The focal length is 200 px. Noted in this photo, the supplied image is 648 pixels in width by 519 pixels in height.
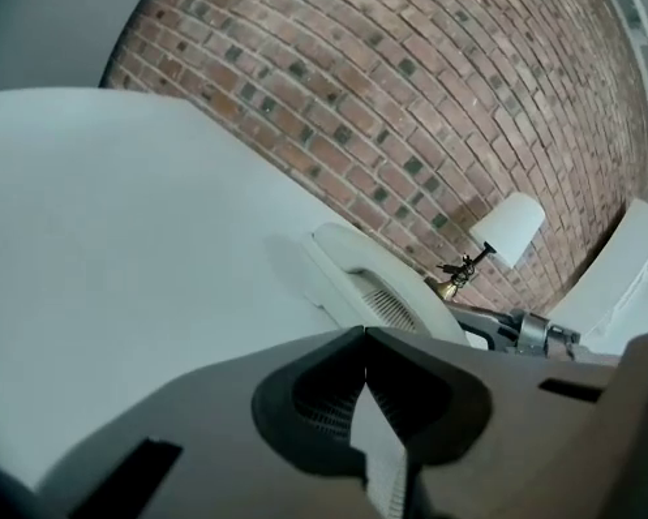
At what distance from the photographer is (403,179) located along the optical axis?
450mm

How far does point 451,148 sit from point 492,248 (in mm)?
291

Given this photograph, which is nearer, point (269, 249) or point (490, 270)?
point (269, 249)

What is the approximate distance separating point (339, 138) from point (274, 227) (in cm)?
29.1

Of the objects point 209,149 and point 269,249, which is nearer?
point 269,249

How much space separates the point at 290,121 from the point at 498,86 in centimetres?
56.6

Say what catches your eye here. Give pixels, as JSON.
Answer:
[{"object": "telephone", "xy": [369, 287]}]

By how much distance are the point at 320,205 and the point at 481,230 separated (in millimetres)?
412

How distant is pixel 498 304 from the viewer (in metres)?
0.674

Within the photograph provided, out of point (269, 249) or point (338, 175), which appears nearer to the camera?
point (269, 249)

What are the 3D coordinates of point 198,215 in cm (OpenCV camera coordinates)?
(-14.4, -4.6, 20.8)

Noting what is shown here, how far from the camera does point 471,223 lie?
494 mm

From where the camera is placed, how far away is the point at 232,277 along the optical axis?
7.37 inches

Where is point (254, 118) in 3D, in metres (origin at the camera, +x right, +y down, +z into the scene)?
(-0.181, -0.335, 0.404)

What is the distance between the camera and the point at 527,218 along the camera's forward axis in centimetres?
30.9

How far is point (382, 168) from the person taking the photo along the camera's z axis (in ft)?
1.451

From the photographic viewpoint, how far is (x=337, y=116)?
1.270 feet

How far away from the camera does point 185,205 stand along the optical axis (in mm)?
202
